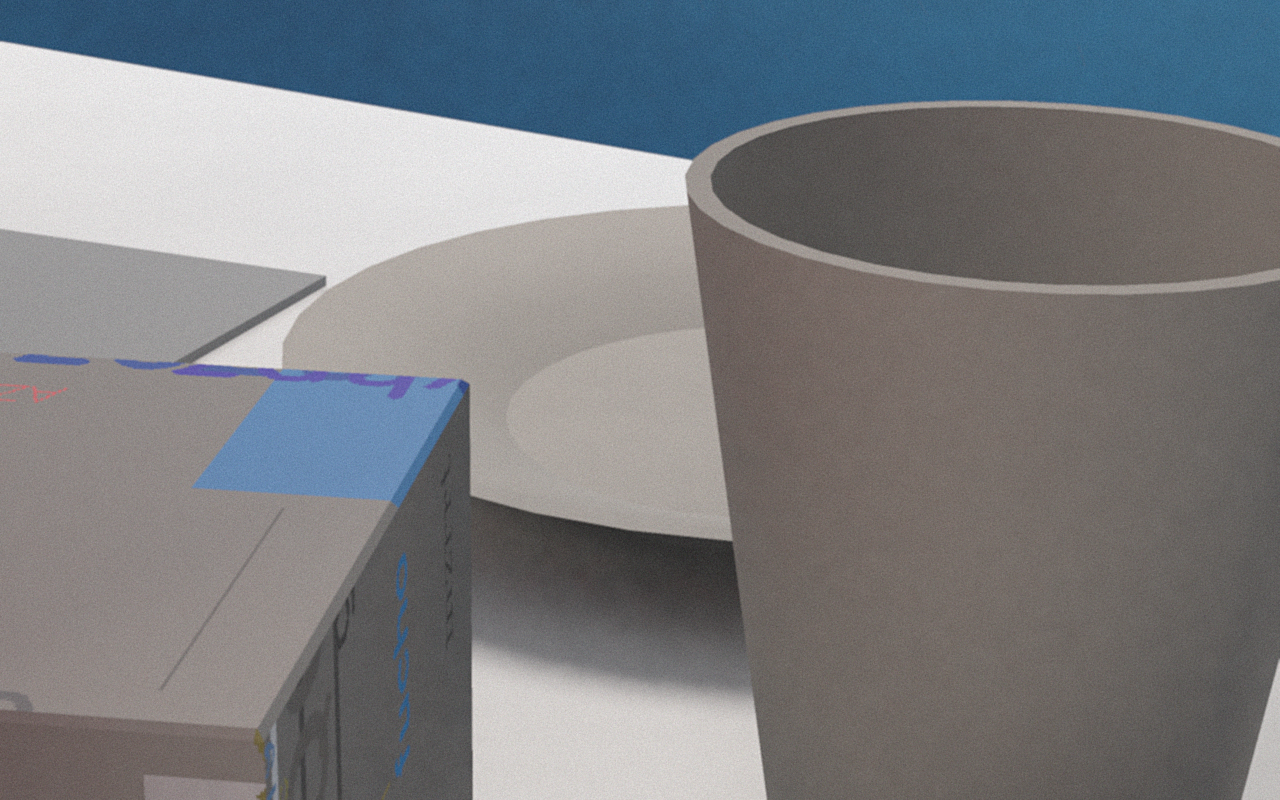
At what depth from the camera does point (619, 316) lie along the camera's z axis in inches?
20.72

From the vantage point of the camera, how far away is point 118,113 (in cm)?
69.0

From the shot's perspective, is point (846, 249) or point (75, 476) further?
point (846, 249)

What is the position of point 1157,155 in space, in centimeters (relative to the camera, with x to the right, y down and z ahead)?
(6.6, -3.1, 35.9)

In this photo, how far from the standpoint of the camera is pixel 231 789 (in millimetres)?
244

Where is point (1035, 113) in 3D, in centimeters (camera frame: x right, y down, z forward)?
(5.1, -3.7, 36.4)

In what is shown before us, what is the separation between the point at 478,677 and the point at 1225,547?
12.4 cm

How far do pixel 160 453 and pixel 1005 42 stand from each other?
565 millimetres

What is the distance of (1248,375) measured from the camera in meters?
0.300

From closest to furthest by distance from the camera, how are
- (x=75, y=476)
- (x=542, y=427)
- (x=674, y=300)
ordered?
(x=75, y=476) < (x=542, y=427) < (x=674, y=300)

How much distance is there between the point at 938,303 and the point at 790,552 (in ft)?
0.135

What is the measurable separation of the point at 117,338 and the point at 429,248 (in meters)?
0.060

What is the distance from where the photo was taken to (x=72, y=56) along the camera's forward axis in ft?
2.447

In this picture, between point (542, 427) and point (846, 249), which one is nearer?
point (846, 249)

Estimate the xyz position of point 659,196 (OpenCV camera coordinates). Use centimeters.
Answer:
(0.4, -4.5, 62.7)

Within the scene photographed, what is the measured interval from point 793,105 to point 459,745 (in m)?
0.563

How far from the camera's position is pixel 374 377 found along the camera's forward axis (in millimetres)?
328

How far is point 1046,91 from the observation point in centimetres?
83.2

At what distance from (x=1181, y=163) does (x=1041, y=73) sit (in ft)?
1.577

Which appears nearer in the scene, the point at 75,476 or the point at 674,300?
the point at 75,476

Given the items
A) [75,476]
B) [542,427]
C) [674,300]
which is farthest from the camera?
[674,300]

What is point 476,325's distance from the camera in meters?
0.509

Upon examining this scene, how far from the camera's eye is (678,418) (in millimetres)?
483
